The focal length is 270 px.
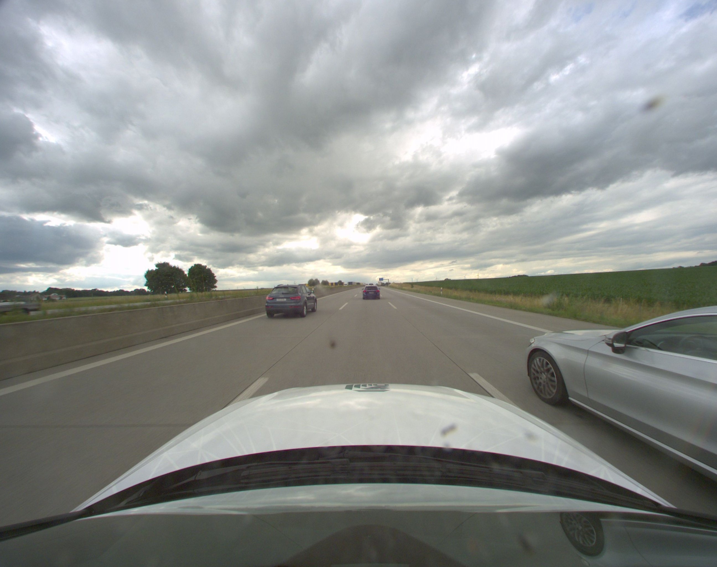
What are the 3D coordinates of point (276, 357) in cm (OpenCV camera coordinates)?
(-183, 158, 566)

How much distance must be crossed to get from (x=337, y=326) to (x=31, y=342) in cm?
712

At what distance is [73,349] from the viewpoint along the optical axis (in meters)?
5.59

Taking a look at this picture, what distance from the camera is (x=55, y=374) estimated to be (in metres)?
4.69

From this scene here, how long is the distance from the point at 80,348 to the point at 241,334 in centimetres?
349

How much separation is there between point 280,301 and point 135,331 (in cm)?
421

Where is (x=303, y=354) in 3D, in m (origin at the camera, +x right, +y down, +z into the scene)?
(-1.31, 1.56, 5.82)

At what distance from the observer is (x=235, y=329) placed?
9.36 metres

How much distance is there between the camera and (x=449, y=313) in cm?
1349

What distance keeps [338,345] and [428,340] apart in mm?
2383

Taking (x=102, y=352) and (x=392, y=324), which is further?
(x=392, y=324)

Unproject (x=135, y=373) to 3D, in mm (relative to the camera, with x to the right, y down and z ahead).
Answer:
(-3969, 1576, 4670)

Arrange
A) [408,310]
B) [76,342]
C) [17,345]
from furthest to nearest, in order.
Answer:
1. [408,310]
2. [76,342]
3. [17,345]

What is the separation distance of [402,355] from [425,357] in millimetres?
467

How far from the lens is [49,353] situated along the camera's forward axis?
17.0 ft

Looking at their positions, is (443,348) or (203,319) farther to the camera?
(203,319)

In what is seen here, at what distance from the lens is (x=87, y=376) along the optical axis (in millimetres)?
4575

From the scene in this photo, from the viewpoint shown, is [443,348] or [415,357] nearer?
[415,357]

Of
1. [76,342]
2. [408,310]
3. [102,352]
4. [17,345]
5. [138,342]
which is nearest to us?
[17,345]

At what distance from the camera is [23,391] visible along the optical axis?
3993 mm

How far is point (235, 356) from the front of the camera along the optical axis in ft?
18.9

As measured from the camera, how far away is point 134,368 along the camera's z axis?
495 centimetres

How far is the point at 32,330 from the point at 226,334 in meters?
3.98
